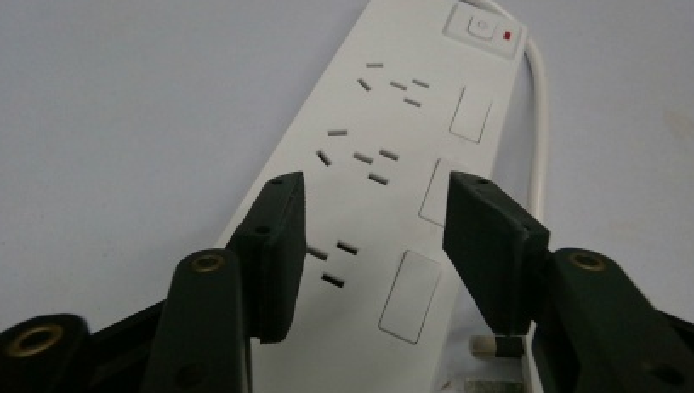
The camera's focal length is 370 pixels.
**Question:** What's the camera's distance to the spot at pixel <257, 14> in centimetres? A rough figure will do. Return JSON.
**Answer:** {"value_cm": 22}

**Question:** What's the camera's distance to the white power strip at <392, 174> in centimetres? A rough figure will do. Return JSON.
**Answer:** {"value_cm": 15}

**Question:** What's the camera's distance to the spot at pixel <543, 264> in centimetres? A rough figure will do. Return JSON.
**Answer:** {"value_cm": 7}

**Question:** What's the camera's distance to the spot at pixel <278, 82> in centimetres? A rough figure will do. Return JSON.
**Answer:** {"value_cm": 20}

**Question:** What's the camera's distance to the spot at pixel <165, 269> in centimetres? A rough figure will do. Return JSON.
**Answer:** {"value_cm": 15}

